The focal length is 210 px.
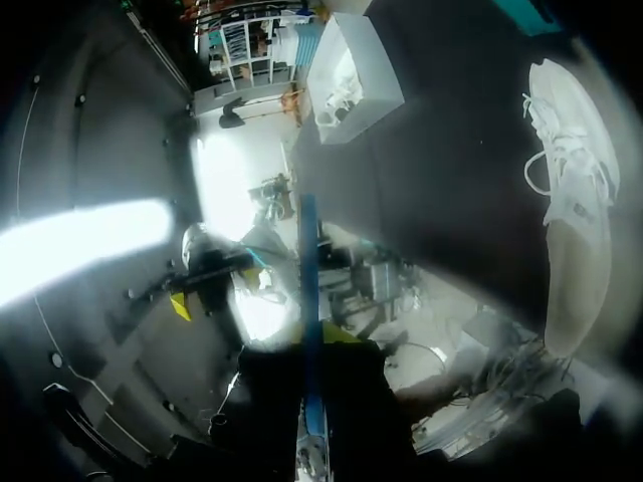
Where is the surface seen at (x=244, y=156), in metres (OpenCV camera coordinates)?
(-1.507, -1.888, 4.129)

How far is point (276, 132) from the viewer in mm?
4179

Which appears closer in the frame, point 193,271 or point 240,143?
point 193,271

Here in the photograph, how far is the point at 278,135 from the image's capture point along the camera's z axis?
4199 millimetres

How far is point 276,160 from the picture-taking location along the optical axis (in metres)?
4.29

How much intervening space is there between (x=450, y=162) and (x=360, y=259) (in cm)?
196.1

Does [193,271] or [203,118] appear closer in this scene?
[193,271]

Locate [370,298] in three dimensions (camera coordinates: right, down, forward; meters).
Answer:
(0.561, 0.556, 2.045)

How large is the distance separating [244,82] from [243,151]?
1.80 m

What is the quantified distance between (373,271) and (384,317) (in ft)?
3.60

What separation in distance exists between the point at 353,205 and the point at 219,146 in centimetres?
434.5

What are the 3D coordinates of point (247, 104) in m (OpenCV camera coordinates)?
(-1.517, -3.147, 3.891)

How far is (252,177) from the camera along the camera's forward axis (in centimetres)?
423.1

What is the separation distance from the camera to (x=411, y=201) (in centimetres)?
45.1

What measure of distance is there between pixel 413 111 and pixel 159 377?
3.88 metres

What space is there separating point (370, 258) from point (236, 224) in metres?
3.17

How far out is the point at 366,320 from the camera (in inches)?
134.41

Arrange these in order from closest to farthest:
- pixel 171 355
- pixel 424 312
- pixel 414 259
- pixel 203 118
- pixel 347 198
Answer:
pixel 414 259 < pixel 347 198 < pixel 424 312 < pixel 171 355 < pixel 203 118

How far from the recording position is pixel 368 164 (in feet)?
2.01

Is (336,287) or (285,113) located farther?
(285,113)

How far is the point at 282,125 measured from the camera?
4175mm

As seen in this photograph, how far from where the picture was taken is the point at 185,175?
3858mm

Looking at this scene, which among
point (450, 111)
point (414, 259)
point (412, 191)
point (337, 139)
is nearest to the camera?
point (450, 111)
